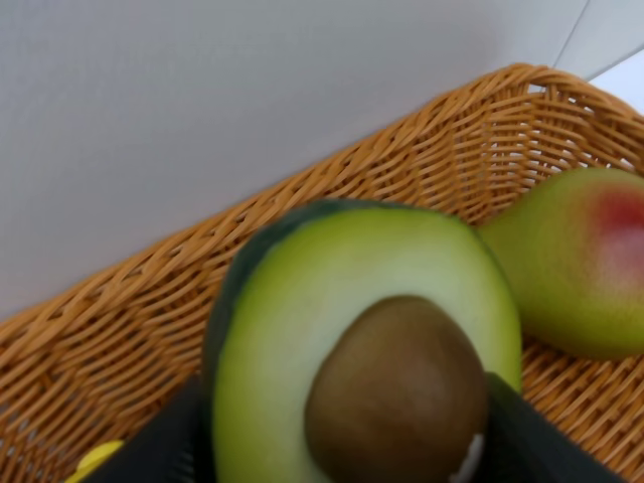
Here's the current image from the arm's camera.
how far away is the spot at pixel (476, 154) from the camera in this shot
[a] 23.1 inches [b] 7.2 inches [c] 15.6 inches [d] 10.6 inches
d

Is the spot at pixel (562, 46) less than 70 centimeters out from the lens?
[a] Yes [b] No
a

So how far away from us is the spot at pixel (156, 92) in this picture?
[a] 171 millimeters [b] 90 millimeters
a

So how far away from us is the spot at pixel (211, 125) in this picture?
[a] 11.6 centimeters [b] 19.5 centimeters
b

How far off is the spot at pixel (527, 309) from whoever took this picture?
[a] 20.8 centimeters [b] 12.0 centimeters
a

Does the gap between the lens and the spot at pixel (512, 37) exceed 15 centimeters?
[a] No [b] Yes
b

